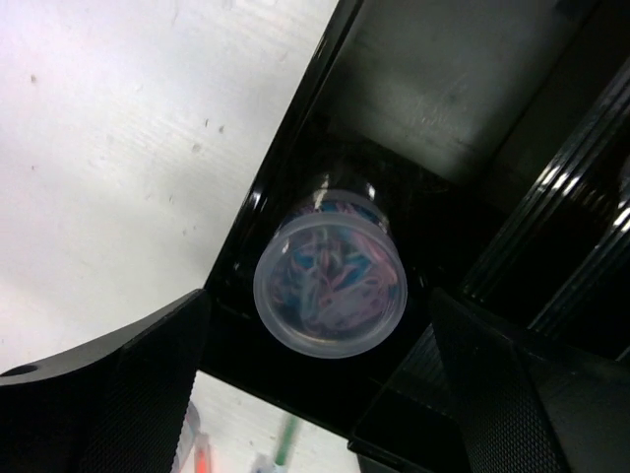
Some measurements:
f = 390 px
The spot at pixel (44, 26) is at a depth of 0.17 m.
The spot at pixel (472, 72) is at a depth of 0.16 m.
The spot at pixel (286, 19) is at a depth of 0.16 m.
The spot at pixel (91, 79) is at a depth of 0.18 m.
